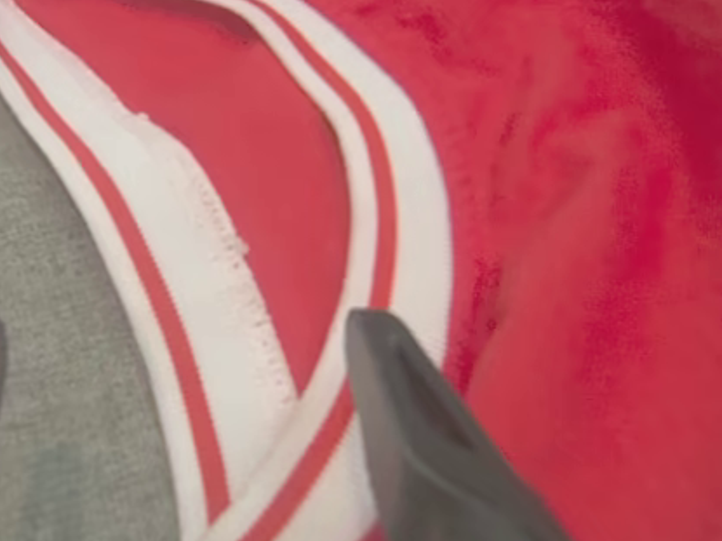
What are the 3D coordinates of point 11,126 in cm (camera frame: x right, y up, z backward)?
(-7.0, 2.9, -16.4)

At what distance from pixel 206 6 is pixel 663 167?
9.6 cm

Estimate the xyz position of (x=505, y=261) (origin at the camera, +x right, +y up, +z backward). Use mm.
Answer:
(23, 1, -146)

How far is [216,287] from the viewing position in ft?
0.449

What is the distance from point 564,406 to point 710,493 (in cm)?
2.1

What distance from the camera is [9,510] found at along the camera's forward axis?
0.120 meters

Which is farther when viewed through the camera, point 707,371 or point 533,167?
point 533,167

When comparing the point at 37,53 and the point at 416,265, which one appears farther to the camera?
the point at 37,53

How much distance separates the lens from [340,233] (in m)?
0.149

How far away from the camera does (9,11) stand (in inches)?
6.97

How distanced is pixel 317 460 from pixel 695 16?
0.106m

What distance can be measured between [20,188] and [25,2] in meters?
0.053

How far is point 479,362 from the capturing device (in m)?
0.136

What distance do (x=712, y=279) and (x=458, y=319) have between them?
0.131 ft

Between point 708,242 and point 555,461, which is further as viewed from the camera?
point 708,242

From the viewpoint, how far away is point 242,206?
0.148 metres

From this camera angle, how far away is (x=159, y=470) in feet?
0.414

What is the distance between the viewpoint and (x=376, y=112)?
0.532 ft

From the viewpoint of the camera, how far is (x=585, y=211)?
5.82 inches

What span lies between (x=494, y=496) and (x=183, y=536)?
0.057 m

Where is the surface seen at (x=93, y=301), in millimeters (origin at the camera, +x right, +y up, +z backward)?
(-45, -6, -141)
